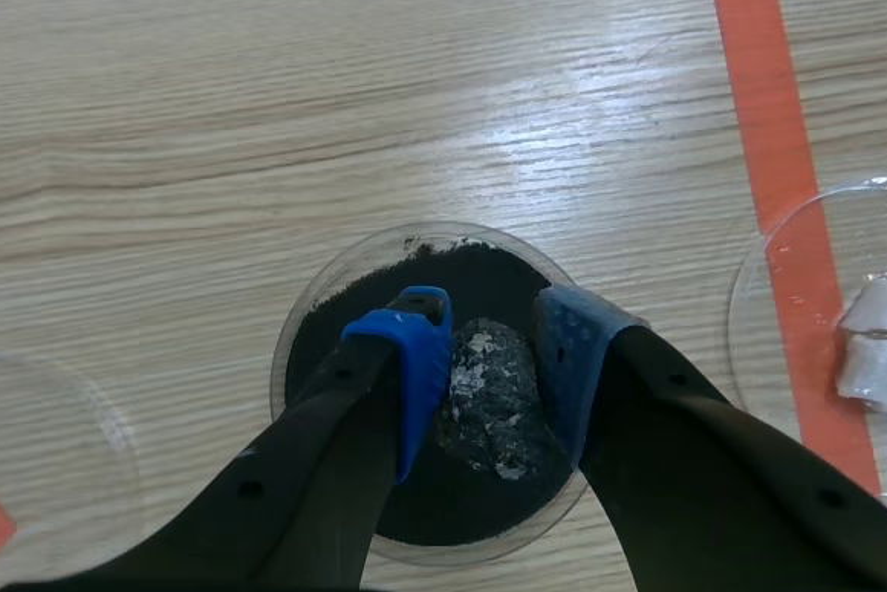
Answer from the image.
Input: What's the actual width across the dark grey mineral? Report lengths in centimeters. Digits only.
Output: 2.5
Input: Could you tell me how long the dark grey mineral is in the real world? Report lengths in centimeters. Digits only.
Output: 3.8
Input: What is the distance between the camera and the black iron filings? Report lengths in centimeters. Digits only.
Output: 17.3
